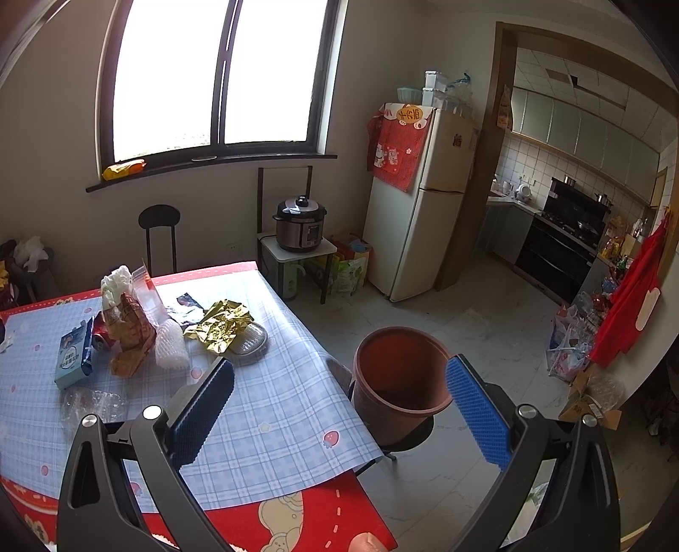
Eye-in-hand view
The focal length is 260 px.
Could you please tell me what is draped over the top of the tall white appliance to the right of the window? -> It is a red cloth with a printed pattern.
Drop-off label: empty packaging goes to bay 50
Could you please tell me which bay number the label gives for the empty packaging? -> Bay 50
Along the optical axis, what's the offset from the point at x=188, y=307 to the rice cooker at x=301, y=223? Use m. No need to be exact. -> ~0.8 metres
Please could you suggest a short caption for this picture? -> Robot gripper facing a cluttered dining table
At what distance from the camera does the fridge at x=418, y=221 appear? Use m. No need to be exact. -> ~1.5 metres
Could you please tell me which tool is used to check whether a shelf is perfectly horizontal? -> A spirit level
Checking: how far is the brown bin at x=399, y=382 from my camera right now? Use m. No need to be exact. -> ~0.7 metres
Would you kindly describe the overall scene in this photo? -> A black gripper with blue pads reaches into a dining area where a table with a checked cloth holds packaging and crumpled wrappers. Beyond it are a bright window, an electric cooker on a chair and a fridge. A doorway on the right opens into a kitchen with a tiled wall.
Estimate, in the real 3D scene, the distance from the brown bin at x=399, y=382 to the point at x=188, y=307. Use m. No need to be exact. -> ~0.6 metres
